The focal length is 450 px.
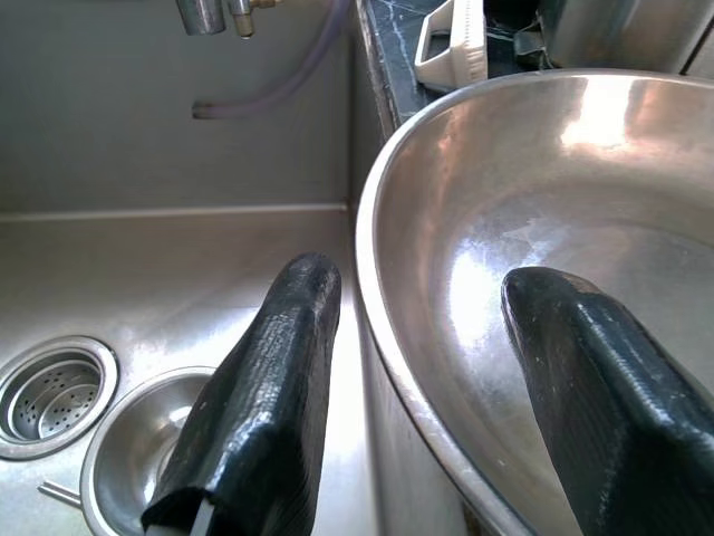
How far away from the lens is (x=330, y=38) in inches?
14.02

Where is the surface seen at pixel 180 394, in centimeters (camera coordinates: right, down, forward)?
(-13.3, 9.7, 33.3)

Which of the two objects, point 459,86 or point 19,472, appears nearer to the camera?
point 459,86

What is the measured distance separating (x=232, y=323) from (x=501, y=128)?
0.324 m

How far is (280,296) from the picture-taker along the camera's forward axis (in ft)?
0.262

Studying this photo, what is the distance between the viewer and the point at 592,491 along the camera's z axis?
6.7 centimetres

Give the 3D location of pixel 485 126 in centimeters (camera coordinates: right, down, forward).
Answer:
(4.4, -4.8, 15.2)

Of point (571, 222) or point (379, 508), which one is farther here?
point (379, 508)

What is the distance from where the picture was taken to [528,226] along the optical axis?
6.34 inches

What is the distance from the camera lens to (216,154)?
44.3 centimetres

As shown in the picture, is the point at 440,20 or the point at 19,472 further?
the point at 19,472

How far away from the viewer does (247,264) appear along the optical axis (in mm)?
456

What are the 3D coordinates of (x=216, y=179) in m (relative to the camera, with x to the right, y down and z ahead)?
(-0.148, -0.091, 0.467)

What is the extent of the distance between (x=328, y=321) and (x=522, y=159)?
116 millimetres

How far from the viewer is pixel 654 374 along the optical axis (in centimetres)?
6.1

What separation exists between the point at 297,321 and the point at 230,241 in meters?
0.421

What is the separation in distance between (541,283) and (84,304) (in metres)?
0.451

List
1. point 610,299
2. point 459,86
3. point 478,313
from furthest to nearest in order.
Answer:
point 459,86, point 478,313, point 610,299

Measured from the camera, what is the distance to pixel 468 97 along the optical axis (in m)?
0.145

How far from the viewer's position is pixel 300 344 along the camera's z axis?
0.068m

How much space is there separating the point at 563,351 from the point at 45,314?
47.8 cm

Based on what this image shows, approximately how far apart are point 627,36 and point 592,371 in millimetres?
192

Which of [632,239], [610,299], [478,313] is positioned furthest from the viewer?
[632,239]
